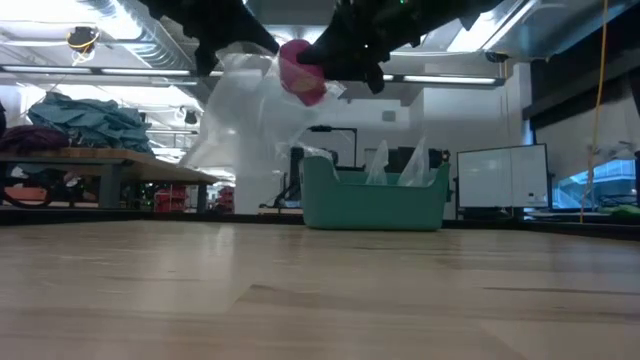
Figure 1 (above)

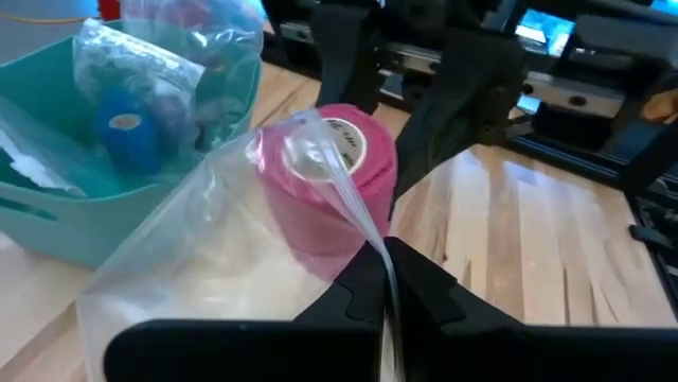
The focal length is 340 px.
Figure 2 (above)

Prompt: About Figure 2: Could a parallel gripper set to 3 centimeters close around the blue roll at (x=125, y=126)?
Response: no

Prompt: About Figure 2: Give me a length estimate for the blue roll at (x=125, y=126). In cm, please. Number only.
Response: 9.5

